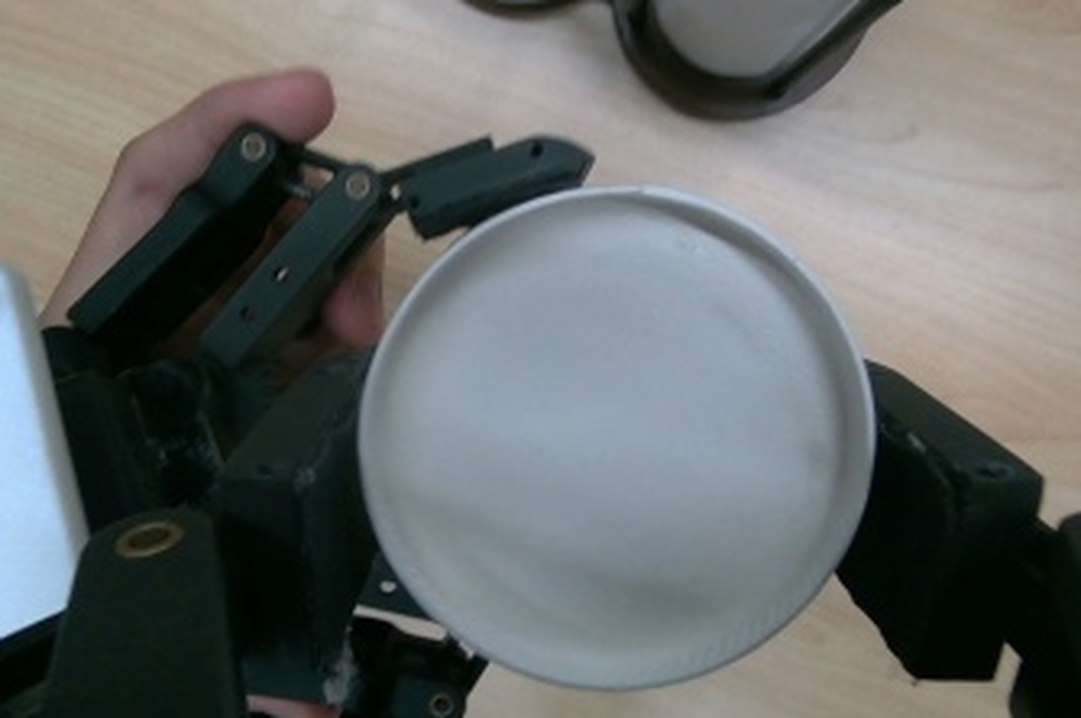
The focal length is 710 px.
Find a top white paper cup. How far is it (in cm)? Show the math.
Pixel: (619, 428)
Edge pixels: (360, 438), (872, 438)
Apparent size = 872 − 360 = 512 px
Actual size ≈ 5.5 cm
Distance from the camera = focal length × actual size / apparent size = 710 × 5.5 / 512 = 7.6 cm
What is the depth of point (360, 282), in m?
0.15
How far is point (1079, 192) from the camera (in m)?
0.30
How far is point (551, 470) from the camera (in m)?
0.08
